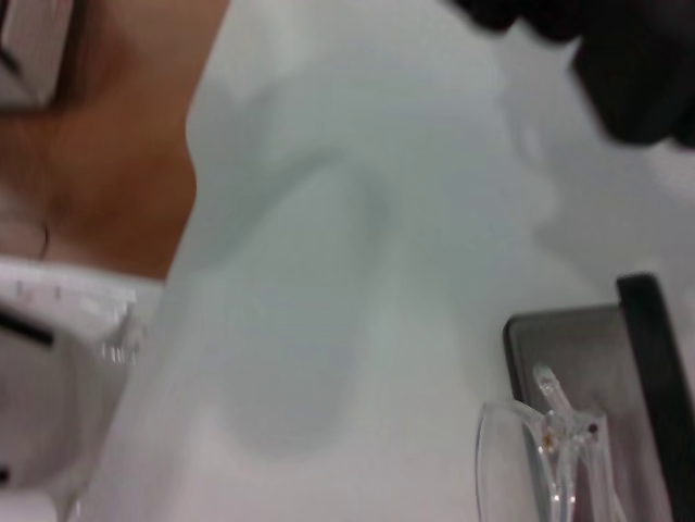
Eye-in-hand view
<question>Give me the range from the camera to pixel x=199, y=207. [centimetres] Just the number.</question>
<answer>41.3</answer>
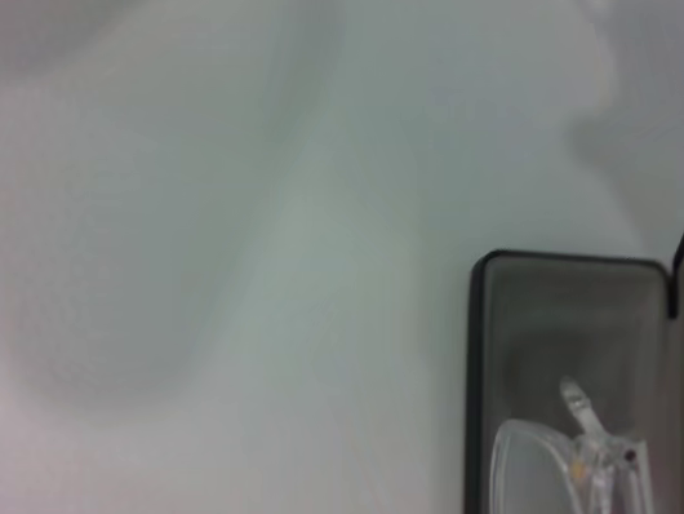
<question>Give me the range from the camera to pixel x=572, y=94. [centimetres] Just the number.</question>
<answer>30.7</answer>
